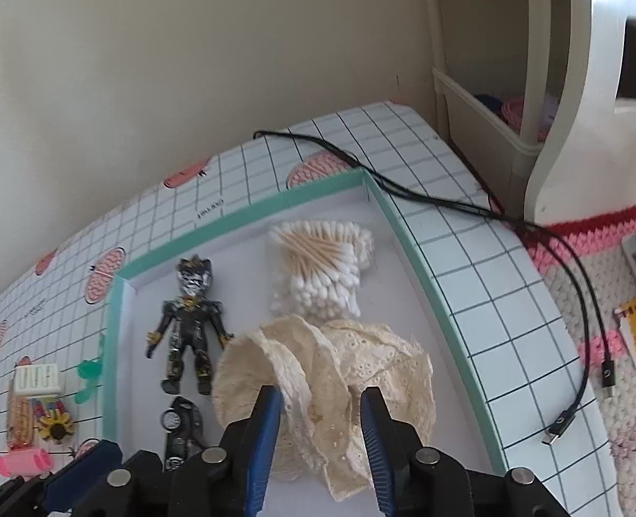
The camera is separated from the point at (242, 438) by 7.9 centimetres.
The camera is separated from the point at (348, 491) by 11.2 centimetres.
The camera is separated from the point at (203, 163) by 36.1 centimetres.
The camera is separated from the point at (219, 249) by 25.5 centimetres.
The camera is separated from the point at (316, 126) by 34.5 centimetres.
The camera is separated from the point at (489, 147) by 31.4 centimetres.
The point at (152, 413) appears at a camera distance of 18.8 centimetres.
